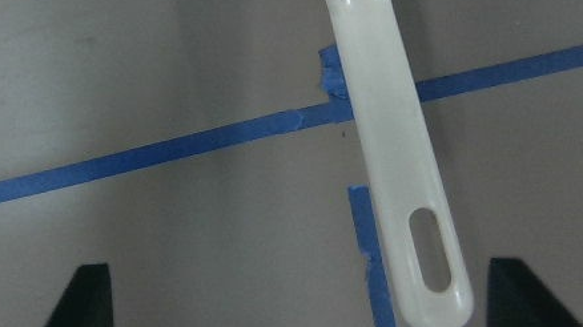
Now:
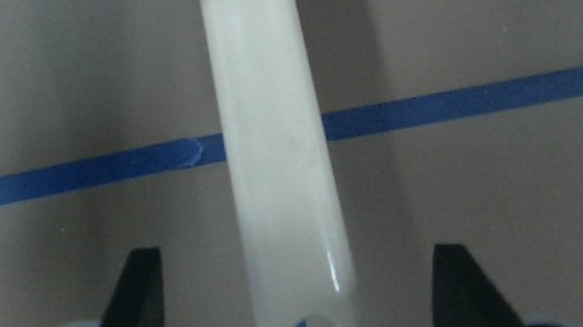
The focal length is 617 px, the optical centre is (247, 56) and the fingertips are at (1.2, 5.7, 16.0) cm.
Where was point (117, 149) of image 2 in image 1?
[240, 120]
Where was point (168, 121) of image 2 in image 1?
[276, 98]
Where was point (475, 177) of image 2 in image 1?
[503, 130]
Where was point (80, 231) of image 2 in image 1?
[212, 182]
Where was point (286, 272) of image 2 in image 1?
[401, 185]
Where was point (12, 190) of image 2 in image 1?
[154, 156]
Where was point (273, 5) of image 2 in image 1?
[381, 17]
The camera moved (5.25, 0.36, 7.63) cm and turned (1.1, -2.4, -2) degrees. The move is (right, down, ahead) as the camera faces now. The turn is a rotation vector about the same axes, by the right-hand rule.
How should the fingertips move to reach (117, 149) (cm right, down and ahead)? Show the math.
Match in image 1: (240, 120)
Lens distortion: small
Without the rotation = (240, 120) rotated by (-1.1, 2.4, 2) degrees = (263, 132)
Disparity in x = 263 − 117 = 146 px
Pixels from centre = 263 − 247 = 16 px
Depth = (focal length × move right − pixels from centre × move ahead) / disparity = (617 × 5.25 − 16 × 7.63) / 146 = (3239.25 − 122.08) / 146 = 3117.17 / 146 = 21.4 cm
Right of the camera = (x − centre x) × depth / focal length = (117 − 247) × 21.4 / 617 = -4.5 cm
Down from the camera = (y − centre y) × depth / focal length = (149 − 56) × 21.4 / 617 = 3.2 cm
From the fingertips = (right, down, depth) − fingertips = (-4.5, 3.2, 21.4) − (1.2, 5.7, 16.0) = (-5.7, -2.5, 5.4) cm
Would closing now pinch that exact spot? no
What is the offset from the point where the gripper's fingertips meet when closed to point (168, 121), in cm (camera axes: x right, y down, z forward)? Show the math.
Match in image 1: (276, 98)
Lens distortion: small
Without the rotation = (276, 98) rotated by (-1.1, 2.4, 2) degrees = (300, 111)
Disparity in x = 300 − 168 = 132 px
Pixels from centre = 300 − 247 = 53 px
Depth = (focal length × move right − pixels from centre × move ahead) / disparity = (617 × 5.25 − 53 × 7.63) / 132 = (3239.25 − 404.39) / 132 = 2834.86 / 132 = 21.5 cm
Right of the camera = (x − centre x) × depth / focal length = (168 − 247) × 21.5 / 617 = -2.8 cm
Down from the camera = (y − centre y) × depth / focal length = (121 − 56) × 21.5 / 617 = 2.3 cm
From the fingertips = (right, down, depth) − fingertips = (-2.8, 2.3, 21.5) − (1.2, 5.7, 16.0) = (-4.0, -3.4, 5.5) cm
Would closing now pinch that exact spot? no
